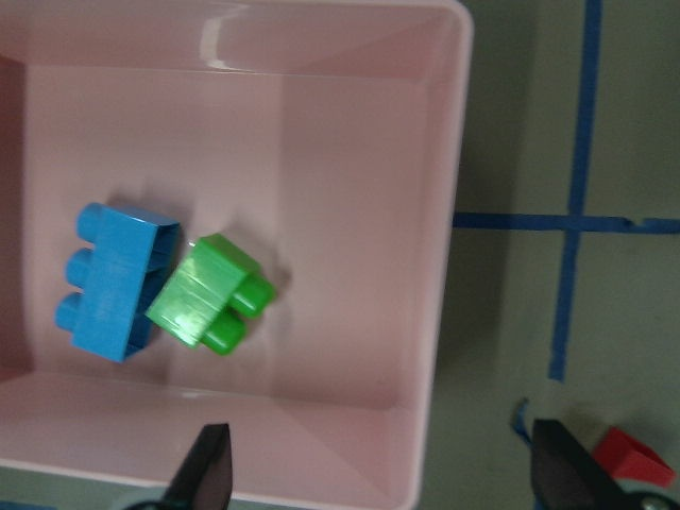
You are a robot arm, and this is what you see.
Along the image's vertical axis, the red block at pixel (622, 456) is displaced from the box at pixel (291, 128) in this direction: down.
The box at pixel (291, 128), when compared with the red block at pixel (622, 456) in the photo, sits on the left.
